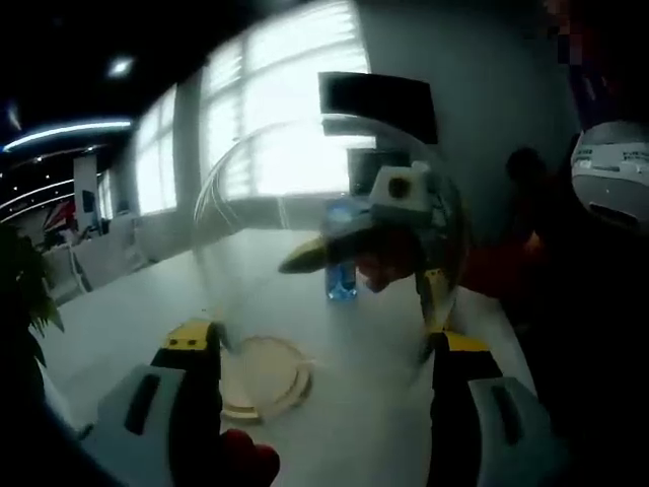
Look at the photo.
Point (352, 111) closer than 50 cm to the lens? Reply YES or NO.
NO
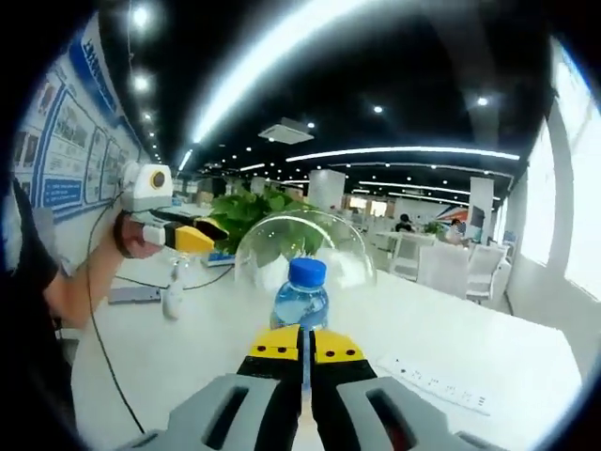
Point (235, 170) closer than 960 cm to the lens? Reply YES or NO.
YES
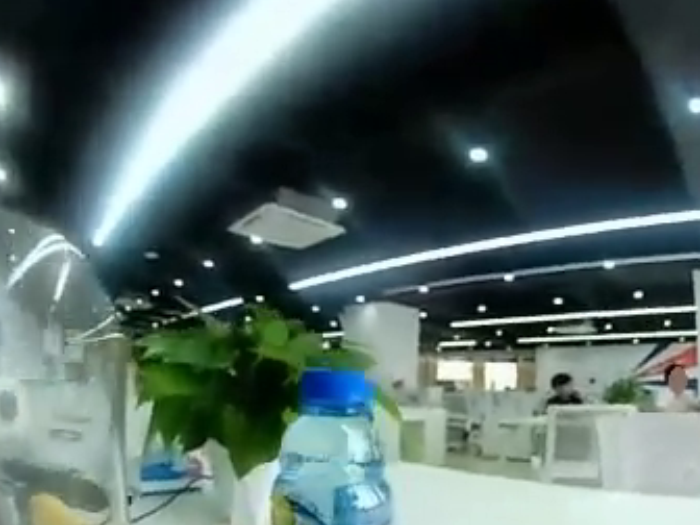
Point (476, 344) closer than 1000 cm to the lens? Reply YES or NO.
YES
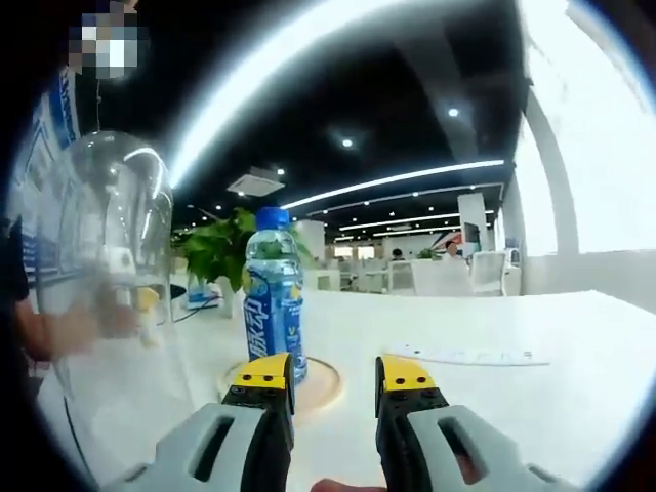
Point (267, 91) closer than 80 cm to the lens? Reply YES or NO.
NO
